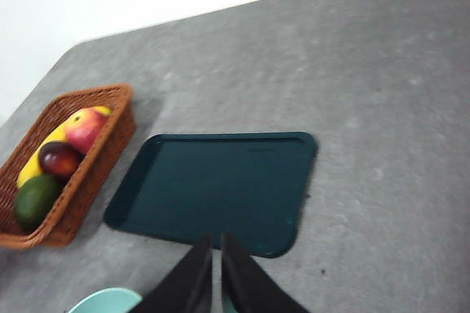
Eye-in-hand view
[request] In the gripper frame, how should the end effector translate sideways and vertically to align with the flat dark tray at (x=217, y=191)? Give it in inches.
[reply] You'd move 0.1 inches to the right and 5.1 inches down.
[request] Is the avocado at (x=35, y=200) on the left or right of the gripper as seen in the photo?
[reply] Left!
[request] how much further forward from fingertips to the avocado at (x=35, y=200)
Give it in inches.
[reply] Roughly 13.2 inches ahead of the tips.
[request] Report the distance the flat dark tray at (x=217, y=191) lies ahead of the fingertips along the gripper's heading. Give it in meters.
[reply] About 0.300 meters along the axis.
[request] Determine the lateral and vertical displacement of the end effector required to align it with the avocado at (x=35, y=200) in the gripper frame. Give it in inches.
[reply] Aligning the claw with the avocado at (x=35, y=200) in the gripper frame takes 9.4 inches to the left and 6.3 inches down.
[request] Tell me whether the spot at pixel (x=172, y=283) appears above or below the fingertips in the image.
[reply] The spot at pixel (x=172, y=283) appears below the fingertips in the image.
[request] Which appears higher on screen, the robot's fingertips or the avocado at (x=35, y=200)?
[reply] The avocado at (x=35, y=200) is higher in the photo.
